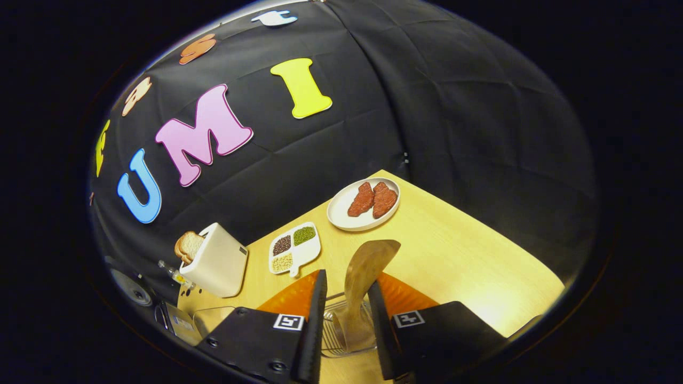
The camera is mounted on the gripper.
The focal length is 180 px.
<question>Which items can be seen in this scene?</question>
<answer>The scene includes a table, a toaster with bread, a divided dish of small grains or beans, a plate of reddish-brown pieces of food, a wooden utensil, gripper fingers and colorful letters on a black backdrop.</answer>
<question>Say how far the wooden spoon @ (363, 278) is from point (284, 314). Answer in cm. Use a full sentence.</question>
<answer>The direct distance between the wooden spoon @ (363, 278) and point (284, 314) works out to 6.5 centimetres.</answer>
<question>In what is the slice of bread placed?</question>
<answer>The slice of bread is in the white toaster.</answer>
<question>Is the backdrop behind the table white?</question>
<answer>No, it is black.</answer>
